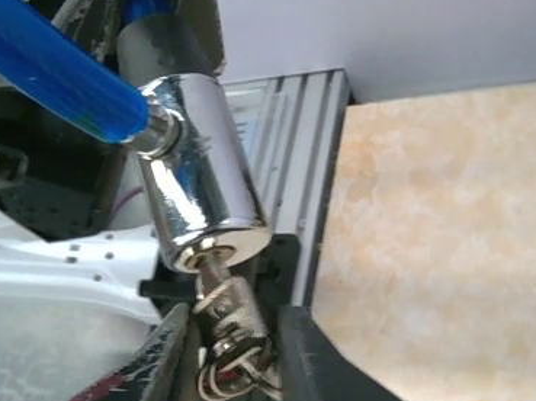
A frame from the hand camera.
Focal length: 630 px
Width of the chrome cylinder please. Give it in cm.
About 2.3 cm

Along whichever side is longest, how long is the chrome cylinder, in cm?
About 4.4 cm

what is distance of the chrome cylinder to the camera
Give it in cm.
About 13.3 cm

